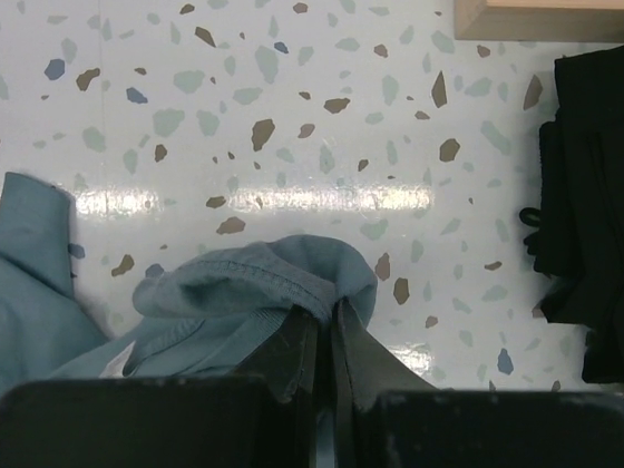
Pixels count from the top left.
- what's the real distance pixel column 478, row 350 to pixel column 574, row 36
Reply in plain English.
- Straight-line distance, pixel column 478, row 350 to pixel column 574, row 36: 0.248 m.
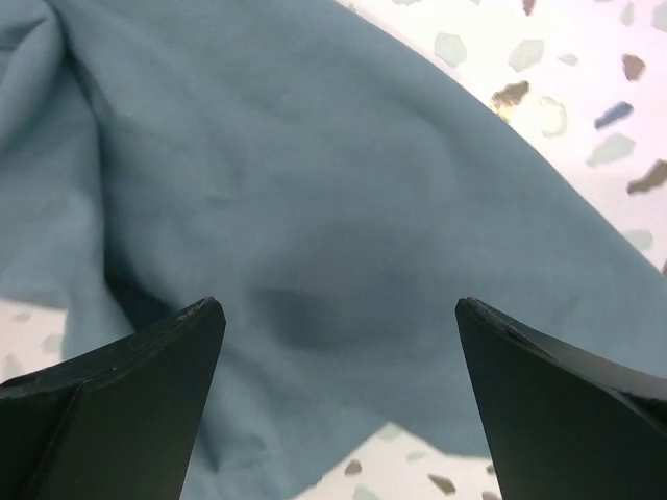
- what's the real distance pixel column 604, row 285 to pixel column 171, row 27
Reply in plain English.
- Straight-line distance, pixel column 604, row 285 to pixel column 171, row 27: 0.230 m.
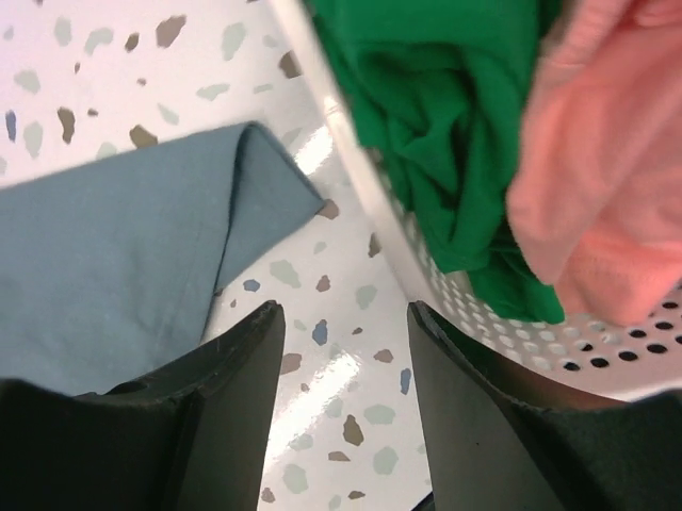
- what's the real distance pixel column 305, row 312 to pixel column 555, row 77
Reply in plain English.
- Straight-line distance, pixel column 305, row 312 to pixel column 555, row 77: 0.174 m.
